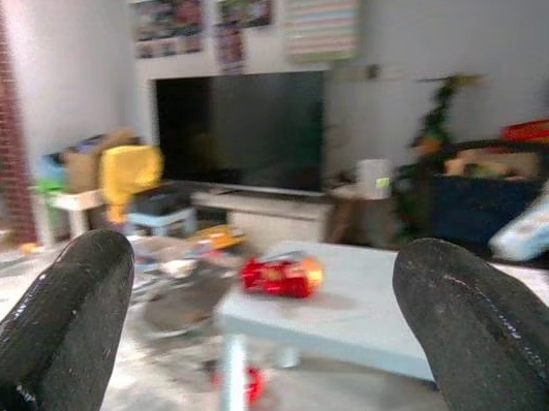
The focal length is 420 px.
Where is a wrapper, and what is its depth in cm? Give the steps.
Position in the image: (281, 275)
Opposite edges: (239, 275), (323, 275)
Apparent size = 323 − 239 = 84 px
Physical size ≈ 19.9 cm
Depth = focal length × physical size ÷ apparent size = 420 × 19.9 ÷ 84 = 99.5 cm
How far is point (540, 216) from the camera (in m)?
1.283
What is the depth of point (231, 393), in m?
1.034
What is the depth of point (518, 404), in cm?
6.3
